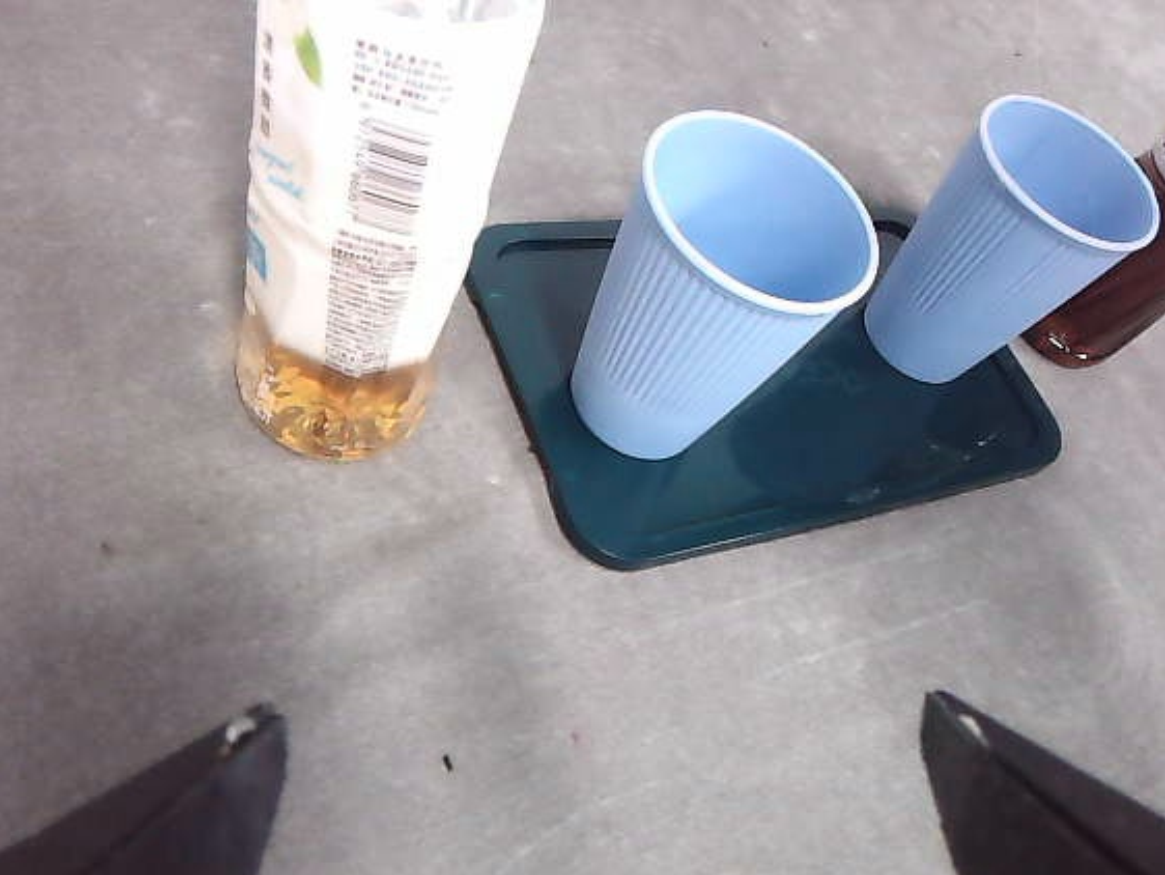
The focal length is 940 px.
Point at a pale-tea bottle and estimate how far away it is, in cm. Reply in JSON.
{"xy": [374, 208], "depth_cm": 23.0}
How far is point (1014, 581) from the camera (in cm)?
41.5
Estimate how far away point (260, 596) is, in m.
0.30
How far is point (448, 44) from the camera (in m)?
0.20
